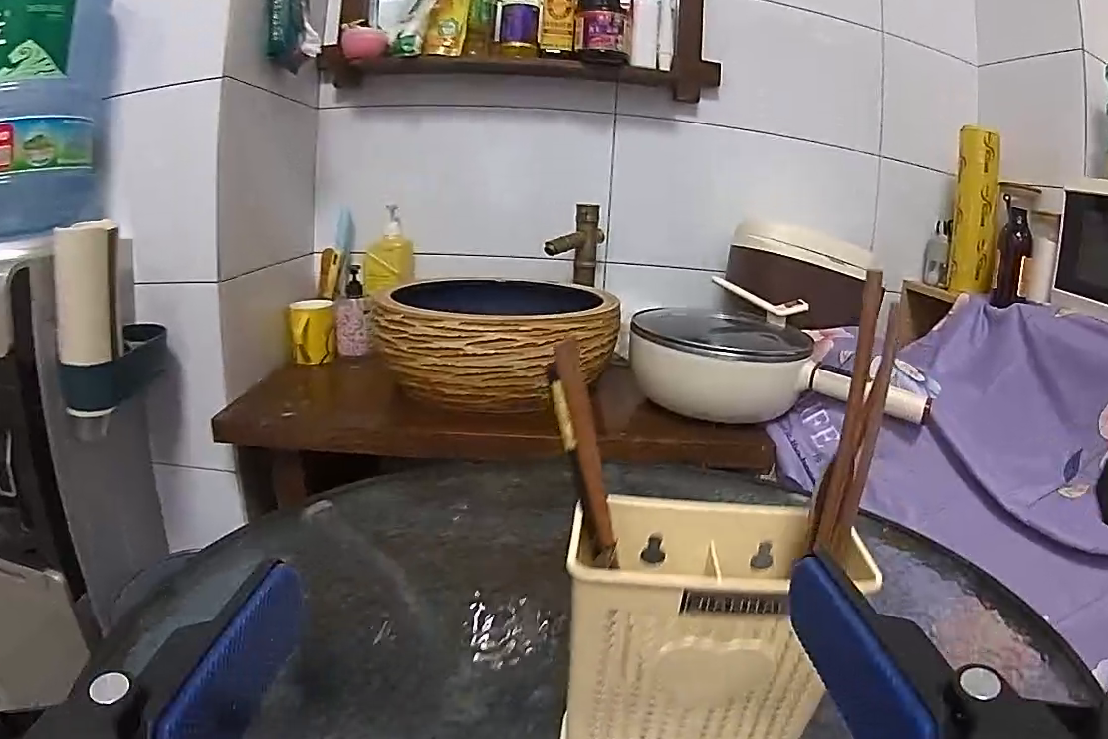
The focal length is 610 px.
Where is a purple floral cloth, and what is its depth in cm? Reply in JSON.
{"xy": [1037, 431], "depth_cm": 70.3}
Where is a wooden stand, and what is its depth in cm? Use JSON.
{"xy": [490, 426], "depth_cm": 81.1}
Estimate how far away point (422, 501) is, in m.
0.61
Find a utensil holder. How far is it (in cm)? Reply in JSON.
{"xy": [684, 670], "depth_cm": 25.4}
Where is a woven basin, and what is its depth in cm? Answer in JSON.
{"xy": [495, 347], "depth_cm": 78.4}
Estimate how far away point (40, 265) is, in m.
0.53
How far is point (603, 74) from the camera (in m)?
1.01
